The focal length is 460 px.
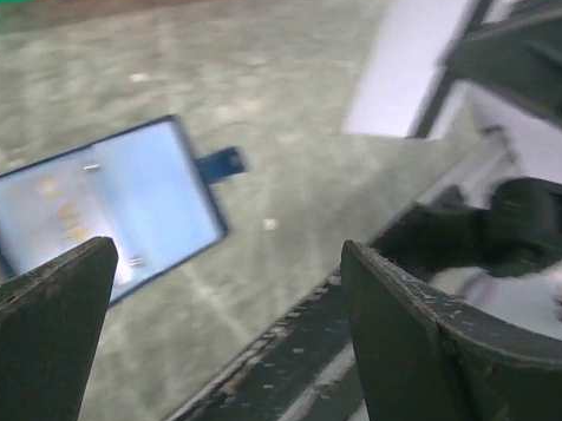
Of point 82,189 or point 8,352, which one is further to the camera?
point 82,189

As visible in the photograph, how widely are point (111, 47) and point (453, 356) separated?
0.322 metres

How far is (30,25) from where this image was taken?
0.289 meters

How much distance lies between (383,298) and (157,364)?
0.797 feet

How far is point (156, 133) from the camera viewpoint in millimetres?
330

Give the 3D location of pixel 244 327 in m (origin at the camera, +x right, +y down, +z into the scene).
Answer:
(-0.029, 0.092, 0.365)

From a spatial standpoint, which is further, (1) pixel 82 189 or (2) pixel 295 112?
(2) pixel 295 112

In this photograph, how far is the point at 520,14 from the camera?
18.9 cm

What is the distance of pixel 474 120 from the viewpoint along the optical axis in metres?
0.672

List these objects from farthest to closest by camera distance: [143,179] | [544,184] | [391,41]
[544,184]
[143,179]
[391,41]

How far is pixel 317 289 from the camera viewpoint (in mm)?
422

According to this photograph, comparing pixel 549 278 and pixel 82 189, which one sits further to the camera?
pixel 549 278

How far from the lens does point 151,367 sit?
31.1 centimetres

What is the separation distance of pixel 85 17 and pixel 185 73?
0.085 meters

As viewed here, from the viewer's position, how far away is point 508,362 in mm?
65

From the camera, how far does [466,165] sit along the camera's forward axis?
0.630m

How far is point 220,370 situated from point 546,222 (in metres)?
0.305

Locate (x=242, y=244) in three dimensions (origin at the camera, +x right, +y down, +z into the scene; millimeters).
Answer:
(-31, 28, 376)

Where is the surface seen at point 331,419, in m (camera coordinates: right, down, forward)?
(0.042, 0.178, 0.403)

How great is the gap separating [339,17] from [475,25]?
1.146 feet

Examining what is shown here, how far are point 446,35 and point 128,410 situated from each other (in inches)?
11.10

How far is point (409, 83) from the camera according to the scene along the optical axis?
193 millimetres

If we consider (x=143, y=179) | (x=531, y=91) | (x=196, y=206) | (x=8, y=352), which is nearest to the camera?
(x=8, y=352)
